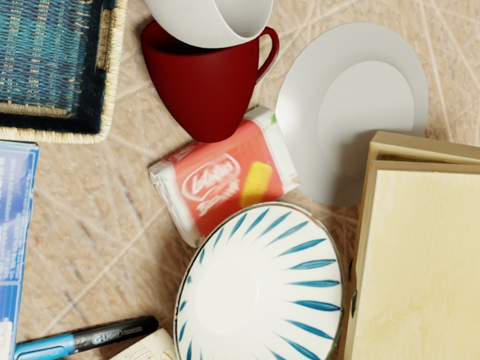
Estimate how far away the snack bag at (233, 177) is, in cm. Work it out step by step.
Opposite edges: (166, 208), (285, 144)
Physical span ≈ 11.3 cm
Span in pixels = √((285 − 166)² + (208 − 144)²) = 135 px
Focal length ≈ 680 px
Distance from the camera = focal length × physical span / span in pixels = 680 × 11.3 / 135 = 56.9 cm
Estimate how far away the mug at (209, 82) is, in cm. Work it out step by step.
Opposite edges: (141, 49), (279, 49)
Physical span ≈ 10.7 cm
Span in pixels = 279 − 141 = 138 px
Distance from the camera = focal length × physical span / span in pixels = 680 × 10.7 / 138 = 52.7 cm
